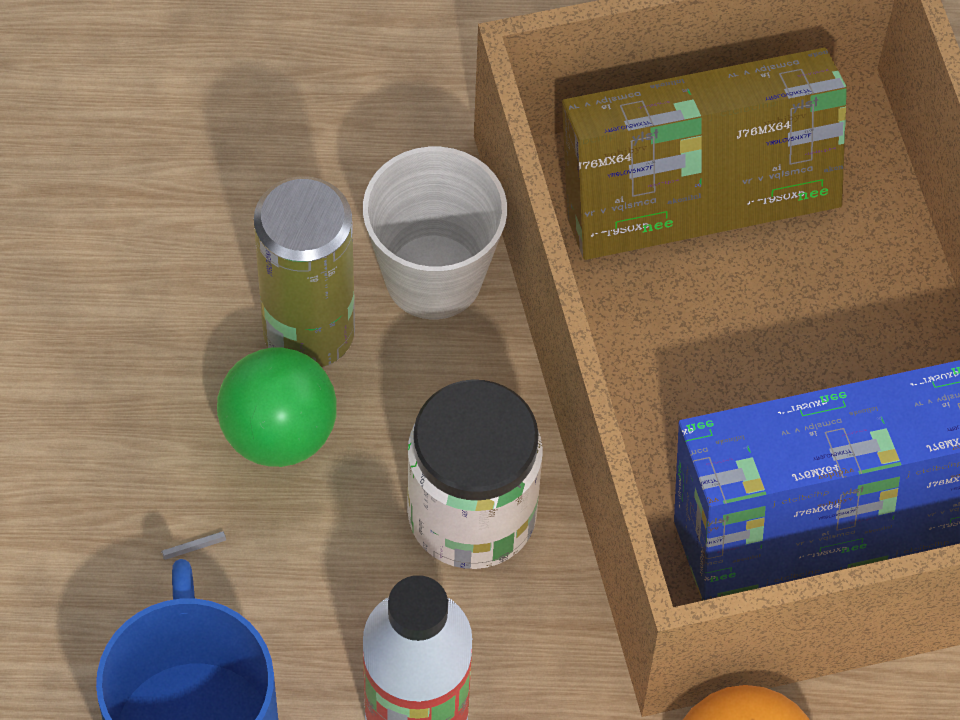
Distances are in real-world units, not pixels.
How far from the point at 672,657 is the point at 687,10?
38.6 cm

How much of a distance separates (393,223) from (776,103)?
0.755 ft

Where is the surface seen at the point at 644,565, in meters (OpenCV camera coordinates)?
(0.085, 0.106, 1.601)

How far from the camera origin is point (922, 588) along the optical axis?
63.87 inches

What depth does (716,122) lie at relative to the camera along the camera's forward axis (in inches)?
69.13

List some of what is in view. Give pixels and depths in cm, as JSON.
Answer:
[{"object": "box", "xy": [704, 152], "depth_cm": 176.9}, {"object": "can", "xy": [306, 268], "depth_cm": 167.5}]

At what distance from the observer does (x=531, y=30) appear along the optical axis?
1.752 meters

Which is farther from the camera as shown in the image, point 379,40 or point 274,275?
point 379,40

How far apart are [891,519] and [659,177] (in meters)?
0.242

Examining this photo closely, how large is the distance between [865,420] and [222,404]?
353 millimetres

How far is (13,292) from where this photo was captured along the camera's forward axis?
5.915 ft

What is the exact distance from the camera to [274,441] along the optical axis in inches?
67.21

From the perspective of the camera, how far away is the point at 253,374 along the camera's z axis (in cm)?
170.9

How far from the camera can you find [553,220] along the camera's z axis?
1695 millimetres

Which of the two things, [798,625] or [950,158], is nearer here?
[798,625]

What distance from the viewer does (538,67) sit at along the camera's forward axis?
70.39 inches

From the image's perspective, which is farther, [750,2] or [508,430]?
[750,2]

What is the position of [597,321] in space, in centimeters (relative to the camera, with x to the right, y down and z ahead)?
(6.8, -2.2, 179.9)
